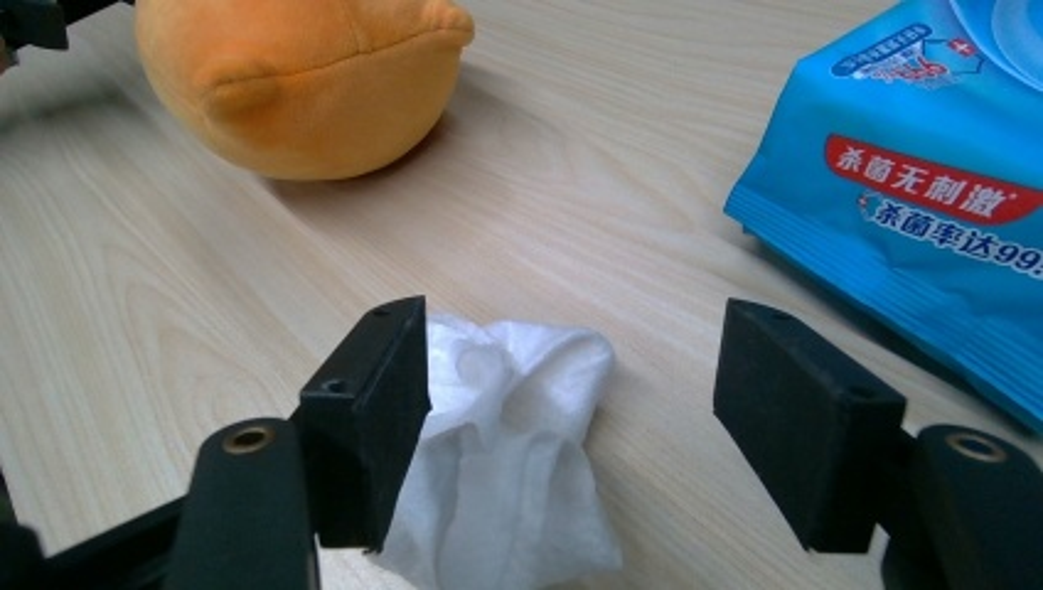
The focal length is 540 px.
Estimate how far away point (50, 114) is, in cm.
37.7
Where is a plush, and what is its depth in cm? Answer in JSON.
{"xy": [306, 82], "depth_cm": 19.5}
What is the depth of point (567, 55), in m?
0.30
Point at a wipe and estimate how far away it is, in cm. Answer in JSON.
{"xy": [498, 522], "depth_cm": 11.4}
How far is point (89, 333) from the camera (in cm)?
23.1
